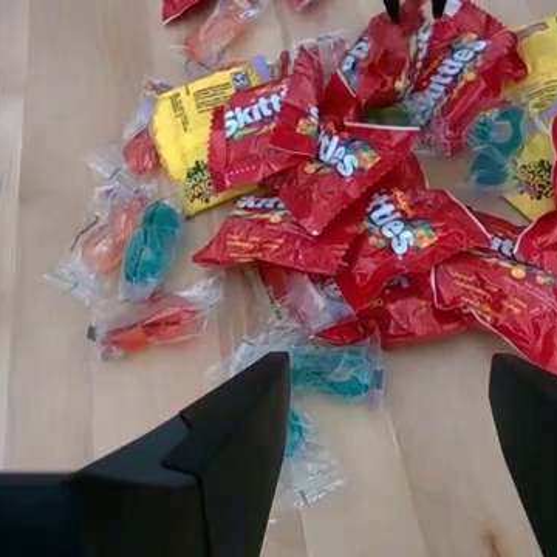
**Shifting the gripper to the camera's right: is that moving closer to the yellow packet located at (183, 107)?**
no

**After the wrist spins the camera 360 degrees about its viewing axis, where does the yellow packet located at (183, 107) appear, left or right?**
left

